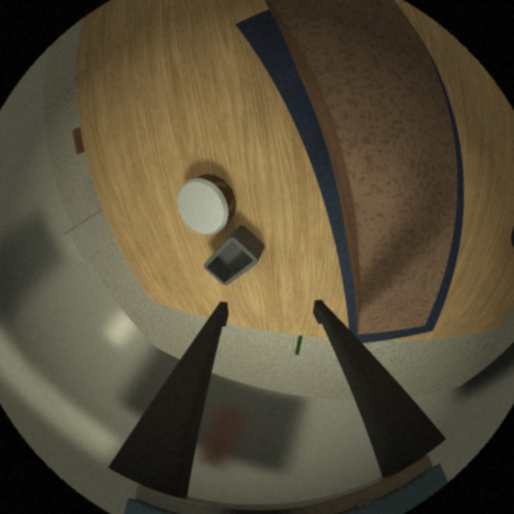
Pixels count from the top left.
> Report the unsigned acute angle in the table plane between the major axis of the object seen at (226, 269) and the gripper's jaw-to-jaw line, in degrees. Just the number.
48
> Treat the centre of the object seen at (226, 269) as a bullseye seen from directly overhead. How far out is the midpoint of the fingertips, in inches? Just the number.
5
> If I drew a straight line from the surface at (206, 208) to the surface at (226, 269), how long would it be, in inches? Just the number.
5
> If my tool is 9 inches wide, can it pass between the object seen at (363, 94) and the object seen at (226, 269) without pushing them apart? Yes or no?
no
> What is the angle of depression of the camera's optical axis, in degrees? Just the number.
50
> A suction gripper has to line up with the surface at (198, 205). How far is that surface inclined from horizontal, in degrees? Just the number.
0
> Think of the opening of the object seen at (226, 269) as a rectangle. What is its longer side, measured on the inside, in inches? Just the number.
3
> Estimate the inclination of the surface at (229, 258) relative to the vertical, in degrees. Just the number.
90
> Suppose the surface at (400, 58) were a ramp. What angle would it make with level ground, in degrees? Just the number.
0
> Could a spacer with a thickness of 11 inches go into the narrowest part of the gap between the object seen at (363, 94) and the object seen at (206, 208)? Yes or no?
no
